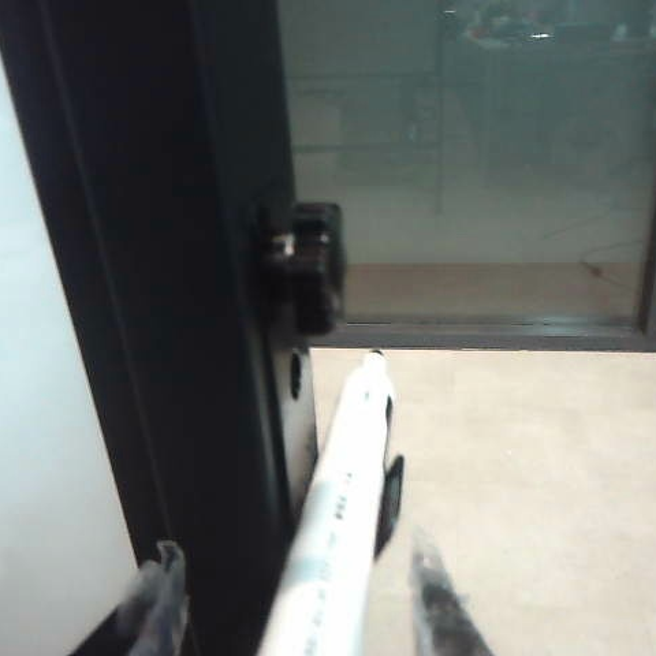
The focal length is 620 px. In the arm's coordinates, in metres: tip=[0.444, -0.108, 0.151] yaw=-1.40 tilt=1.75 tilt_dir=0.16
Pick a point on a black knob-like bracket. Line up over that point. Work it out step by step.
Black knob-like bracket: pixel (306, 260)
Where the gripper would land: (298, 591)
Gap right in the picture ≈ 0.003 m
Gap up in the picture ≈ 0.017 m
Picture right, in the arm's axes = (cos(yaw), sin(yaw)) = (cos(-1.40), sin(-1.40)) = (0.170, -0.985)
Picture up, in the arm's axes = (-sin(yaw), cos(yaw)) = (0.985, 0.170)
Move = gap right * picture right + gap up * picture up = 0.003 * (0.170, -0.985) + 0.017 * (0.985, 0.170) = (0.017, 0.000) m
New position = tip + move = (0.444, -0.108) + (0.017, 0.000) = (0.461, -0.108) m
Distance to move = sqrt(0.017^2 + 0.000^2) = 0.017 m
Lined up to begin with (within 0.02 m)? 0.017 < 0.02, so yes
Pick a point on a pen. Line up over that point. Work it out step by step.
Pen: pixel (345, 472)
Where the gripper would land: (298, 591)
Gap right in the picture ≈ 0.007 m
Gap up in the picture ≈ 0.029 m
Picture right, in the arm's axes = (cos(yaw), sin(yaw)) = (cos(-1.40), sin(-1.40)) = (0.170, -0.985)
Picture up, in the arm's axes = (-sin(yaw), cos(yaw)) = (0.985, 0.170)
Move = gap right * picture right + gap up * picture up = 0.007 * (0.170, -0.985) + 0.029 * (0.985, 0.170) = (0.030, -0.002) m
New position = tip + move = (0.444, -0.108) + (0.030, -0.002) = (0.474, -0.110) m
Distance to move = sqrt(0.030^2 + (-0.002)^2) = 0.030 m
Lined up to begin with (within 0.02 m)? 0.030 >= 0.02, so no
